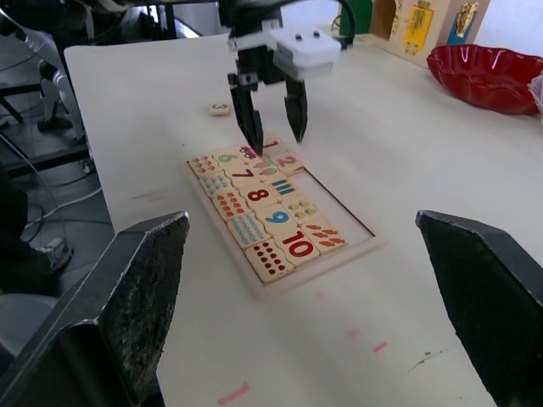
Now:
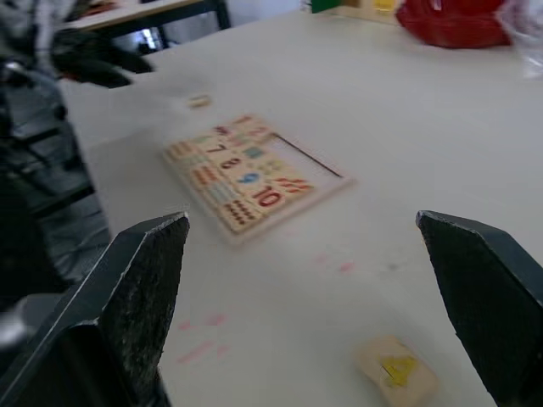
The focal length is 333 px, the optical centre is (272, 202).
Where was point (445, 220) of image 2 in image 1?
on the gripper
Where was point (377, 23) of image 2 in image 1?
[404, 60]
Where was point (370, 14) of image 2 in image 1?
[398, 50]
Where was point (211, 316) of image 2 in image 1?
[238, 383]
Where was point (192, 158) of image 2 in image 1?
[215, 179]
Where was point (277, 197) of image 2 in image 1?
[309, 248]
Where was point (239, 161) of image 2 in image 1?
[268, 194]
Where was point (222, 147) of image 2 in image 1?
[249, 173]
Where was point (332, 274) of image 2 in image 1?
[367, 351]
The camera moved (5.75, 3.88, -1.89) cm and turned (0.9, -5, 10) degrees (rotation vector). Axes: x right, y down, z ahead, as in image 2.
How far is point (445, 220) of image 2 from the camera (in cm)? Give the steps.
In image 1: it moves with the camera, so can't triangulate
Depth by eye: about 8.6 cm
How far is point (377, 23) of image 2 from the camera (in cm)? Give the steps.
In image 1: (404, 60)
Lens distortion: small
With the camera's turn undone = (404, 60) rotated by (-0.9, 5, -10) degrees = (410, 37)
Shift in x = 410 - 377 = 33 px
Pixels from centre = 410 - 272 = 138 px
Depth = (focal length * move right - pixels from centre * move ahead) / shift = (333 * 5.75 - 138 * (-1.89)) / 33 = (1914.75 - (-260.82)) / 33 = 2175.57 / 33 = 65.9 cm
